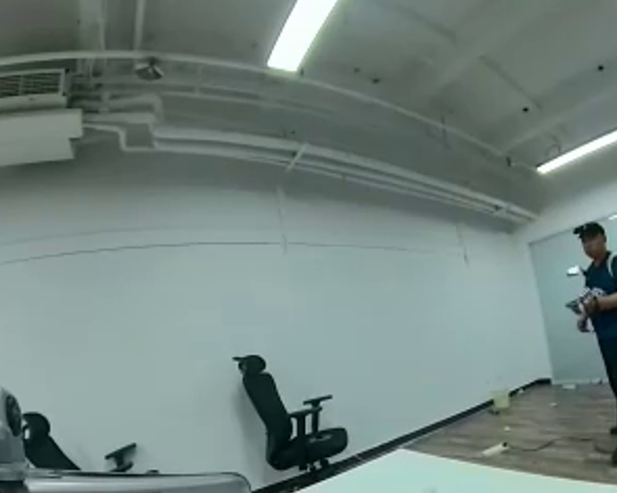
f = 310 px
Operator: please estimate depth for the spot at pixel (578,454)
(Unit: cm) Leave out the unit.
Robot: 122.2
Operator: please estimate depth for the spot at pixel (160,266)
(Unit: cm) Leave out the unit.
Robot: 257.3
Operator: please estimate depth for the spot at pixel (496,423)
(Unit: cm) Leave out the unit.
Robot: 236.2
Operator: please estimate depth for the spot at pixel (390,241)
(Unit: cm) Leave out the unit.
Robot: 342.3
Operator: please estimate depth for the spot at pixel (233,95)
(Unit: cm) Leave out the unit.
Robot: 274.6
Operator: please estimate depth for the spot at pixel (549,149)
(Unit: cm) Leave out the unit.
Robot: 371.7
